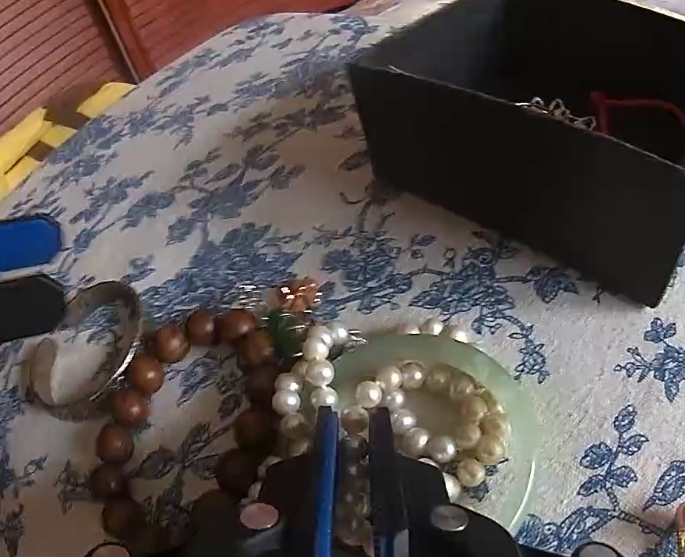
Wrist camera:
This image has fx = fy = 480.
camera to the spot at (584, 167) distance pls It's roughly 12.1 cm from the lens.
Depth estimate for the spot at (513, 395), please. About 13.1 cm.
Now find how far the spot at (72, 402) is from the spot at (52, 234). I get 6.9 cm.
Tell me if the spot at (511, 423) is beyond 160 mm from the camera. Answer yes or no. no
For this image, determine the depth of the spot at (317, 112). It's roughly 25.5 cm from the lens.
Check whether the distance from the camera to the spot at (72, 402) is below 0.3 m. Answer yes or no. yes
